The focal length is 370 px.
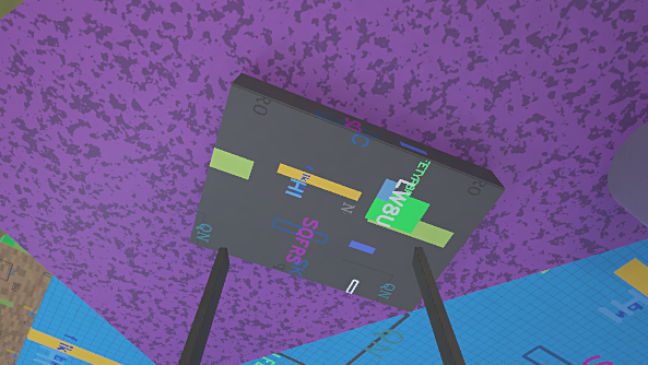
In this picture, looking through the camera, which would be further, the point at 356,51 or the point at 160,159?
the point at 160,159

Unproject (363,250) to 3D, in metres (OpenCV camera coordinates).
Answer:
(0.028, 0.048, 0.261)

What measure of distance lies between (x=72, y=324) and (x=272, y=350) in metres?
0.194

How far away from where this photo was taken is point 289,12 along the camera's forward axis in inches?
8.23

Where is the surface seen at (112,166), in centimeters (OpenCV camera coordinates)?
(-15.2, -1.1, 26.1)

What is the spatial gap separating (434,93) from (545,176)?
102 mm

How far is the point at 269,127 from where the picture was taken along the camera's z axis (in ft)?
0.711

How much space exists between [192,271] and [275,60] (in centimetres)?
19.1

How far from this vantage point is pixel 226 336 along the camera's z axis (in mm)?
350

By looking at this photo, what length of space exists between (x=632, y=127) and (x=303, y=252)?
0.750 ft

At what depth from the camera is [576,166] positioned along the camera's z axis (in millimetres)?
253

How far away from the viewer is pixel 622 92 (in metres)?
0.227

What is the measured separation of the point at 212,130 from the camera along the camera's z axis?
0.806 ft

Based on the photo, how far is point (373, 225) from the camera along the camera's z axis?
0.250m

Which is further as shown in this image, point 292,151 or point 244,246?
point 244,246

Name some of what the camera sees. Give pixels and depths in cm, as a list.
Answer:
- book [334,196]: 23.9 cm

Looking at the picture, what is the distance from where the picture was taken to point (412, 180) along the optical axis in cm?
23.2
